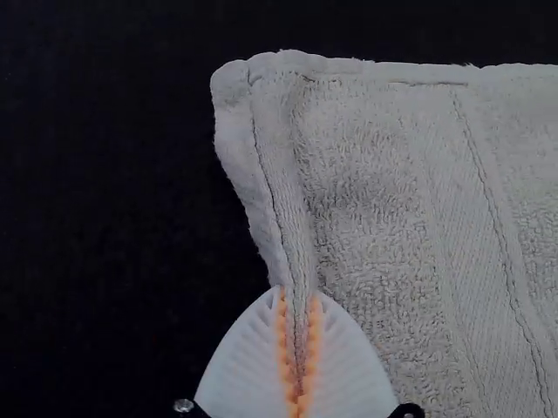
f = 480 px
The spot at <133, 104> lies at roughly 16 centimeters from the camera.
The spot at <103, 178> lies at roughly 15 centimeters from the camera.
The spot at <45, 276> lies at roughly 13 centimeters from the camera.
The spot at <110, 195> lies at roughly 14 centimeters from the camera.
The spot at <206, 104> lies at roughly 16 centimeters from the camera.
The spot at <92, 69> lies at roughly 17 centimeters from the camera.
